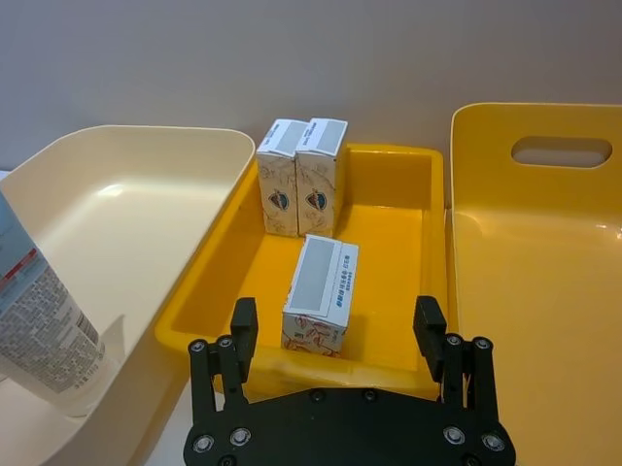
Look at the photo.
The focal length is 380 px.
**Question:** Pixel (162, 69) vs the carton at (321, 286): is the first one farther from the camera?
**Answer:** Yes

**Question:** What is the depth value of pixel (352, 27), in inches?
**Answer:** Maybe 12.5 in.

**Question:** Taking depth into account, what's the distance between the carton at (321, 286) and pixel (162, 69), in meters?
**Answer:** Close to 0.305 m.

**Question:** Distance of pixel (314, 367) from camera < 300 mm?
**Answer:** Yes

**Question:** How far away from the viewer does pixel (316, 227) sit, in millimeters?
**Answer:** Close to 374 mm.

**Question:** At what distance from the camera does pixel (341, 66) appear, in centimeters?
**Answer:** Pixel (341, 66) sits about 34.2 cm away.

